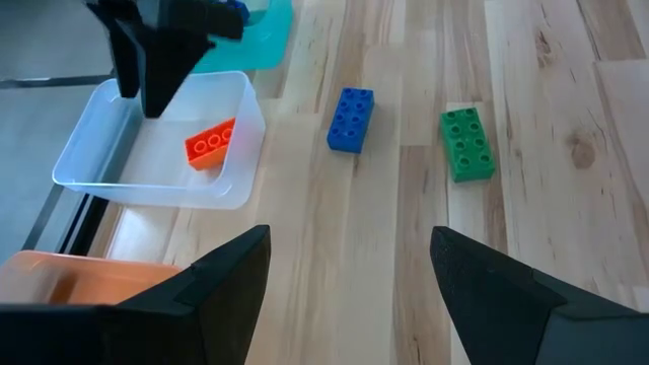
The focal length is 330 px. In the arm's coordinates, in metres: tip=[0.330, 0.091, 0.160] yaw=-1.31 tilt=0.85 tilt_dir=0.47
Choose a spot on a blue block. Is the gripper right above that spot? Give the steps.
Blue block: at (351, 120)
Where the gripper would land: (392, 307)
Gap right in the picture ≈ -0.021 m
Gap up in the picture ≈ 0.165 m
Picture right, in the arm's axes = (cos(yaw), sin(yaw)) = (cos(-1.31), sin(-1.31)) = (0.258, -0.966)
Picture up, in the arm's axes = (-sin(yaw), cos(yaw)) = (0.966, 0.258)
Move = gap right × picture right + gap up × picture up = -0.021 × (0.258, -0.966) + 0.165 × (0.966, 0.258) = (0.154, 0.063) m
Goal = tip + move = (0.330, 0.091) + (0.154, 0.063) = (0.484, 0.154) m
Length of the move = √(0.154² + 0.063²) = 0.166 m
Lined up (within 0.02 m)? 0.166 ≥ 0.02, so no
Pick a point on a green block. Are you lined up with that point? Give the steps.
Green block: at (466, 144)
Where the gripper would land: (392, 307)
Gap right in the picture ≈ 0.076 m
Gap up in the picture ≈ 0.126 m
Picture right, in the arm's axes = (cos(yaw), sin(yaw)) = (cos(-1.31), sin(-1.31)) = (0.258, -0.966)
Picture up, in the arm's axes = (-sin(yaw), cos(yaw)) = (0.966, 0.258)
Move = gap right × picture right + gap up × picture up = 0.076 × (0.258, -0.966) + 0.126 × (0.966, 0.258) = (0.141, -0.041) m
Goal = tip + move = (0.330, 0.091) + (0.141, -0.041) = (0.471, 0.050) m
Length of the move = √(0.141² + (-0.041)²) = 0.147 m
Lined up (within 0.02 m)? 0.147 ≥ 0.02, so no
